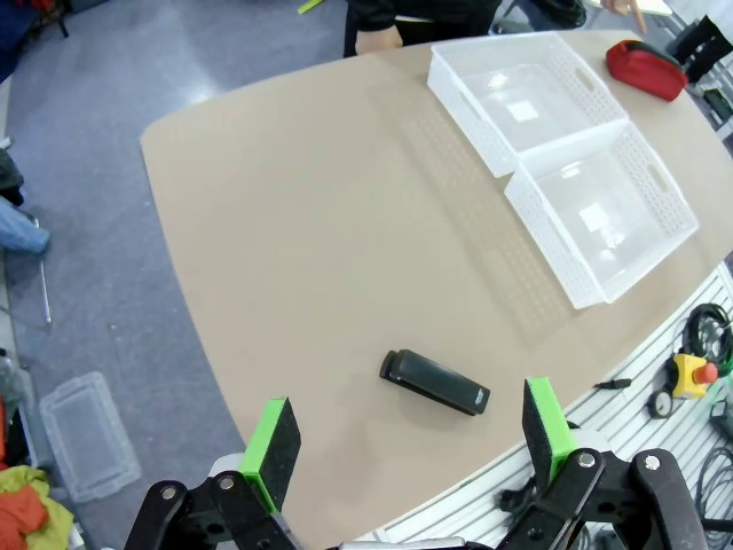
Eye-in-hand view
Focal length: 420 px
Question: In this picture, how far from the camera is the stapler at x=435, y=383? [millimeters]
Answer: Roughly 415 mm.

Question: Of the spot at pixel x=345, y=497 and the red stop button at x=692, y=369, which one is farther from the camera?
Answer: That would be the red stop button at x=692, y=369.

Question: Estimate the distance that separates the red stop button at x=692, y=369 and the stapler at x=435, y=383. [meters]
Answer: They're about 0.580 m apart.

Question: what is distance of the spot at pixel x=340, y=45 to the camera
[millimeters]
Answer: 1832 mm from the camera.

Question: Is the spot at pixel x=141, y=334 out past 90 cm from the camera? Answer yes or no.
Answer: yes

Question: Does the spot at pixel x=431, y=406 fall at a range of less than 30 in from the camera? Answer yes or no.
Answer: yes

